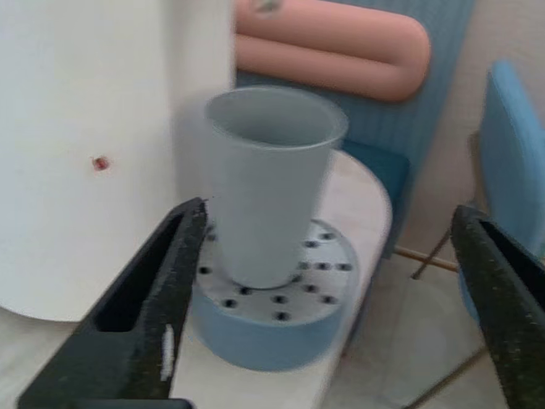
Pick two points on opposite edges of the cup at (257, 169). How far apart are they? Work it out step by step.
True size: about 12.1 cm
Endpoints: (223, 265), (287, 87)
Apparent size = sqrt((287 - 223)^2 + (265 - 87)^2) = 189 px
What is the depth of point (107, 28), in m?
0.184
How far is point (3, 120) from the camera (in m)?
0.191
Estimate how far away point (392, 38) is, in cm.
100.5
